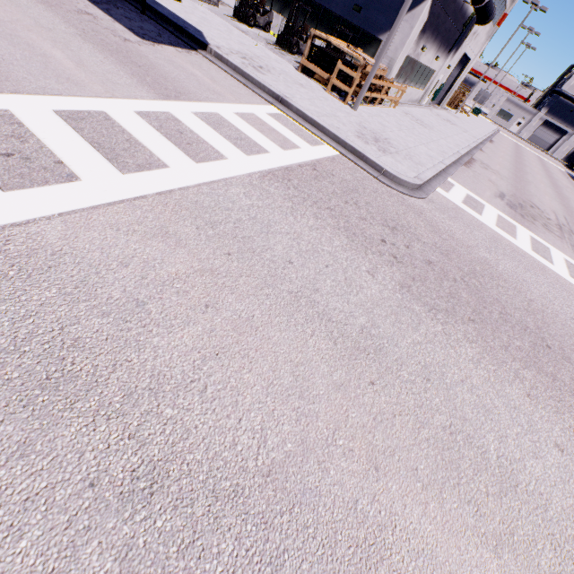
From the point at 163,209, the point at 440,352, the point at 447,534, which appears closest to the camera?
the point at 447,534

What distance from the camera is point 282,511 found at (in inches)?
91.4

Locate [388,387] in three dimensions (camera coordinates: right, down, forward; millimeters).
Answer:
(1266, 1255, 3570)

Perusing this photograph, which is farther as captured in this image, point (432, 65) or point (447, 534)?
point (432, 65)

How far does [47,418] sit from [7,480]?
39cm

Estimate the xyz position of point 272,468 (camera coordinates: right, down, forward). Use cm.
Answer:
(-13, 158, 250)

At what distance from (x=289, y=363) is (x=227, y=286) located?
1.24 m

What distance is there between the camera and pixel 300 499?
243 centimetres

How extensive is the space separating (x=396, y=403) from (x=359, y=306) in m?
1.46

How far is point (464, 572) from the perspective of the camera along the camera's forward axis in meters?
2.54

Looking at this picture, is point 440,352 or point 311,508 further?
point 440,352

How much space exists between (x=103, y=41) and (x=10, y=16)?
5.89 ft

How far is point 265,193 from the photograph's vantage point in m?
5.53

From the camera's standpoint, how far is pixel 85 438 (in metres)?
2.16

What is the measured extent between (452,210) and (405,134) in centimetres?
612

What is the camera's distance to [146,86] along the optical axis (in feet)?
21.9

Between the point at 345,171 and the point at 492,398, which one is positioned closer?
the point at 492,398

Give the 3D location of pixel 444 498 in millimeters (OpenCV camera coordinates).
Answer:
(1597, 2143, 2912)

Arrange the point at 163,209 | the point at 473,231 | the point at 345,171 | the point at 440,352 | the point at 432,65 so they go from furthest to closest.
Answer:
the point at 432,65 > the point at 473,231 > the point at 345,171 > the point at 440,352 > the point at 163,209

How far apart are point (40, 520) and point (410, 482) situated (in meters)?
3.03

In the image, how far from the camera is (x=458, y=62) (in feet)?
92.1

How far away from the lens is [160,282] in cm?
331

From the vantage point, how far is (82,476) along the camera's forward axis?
6.61 ft
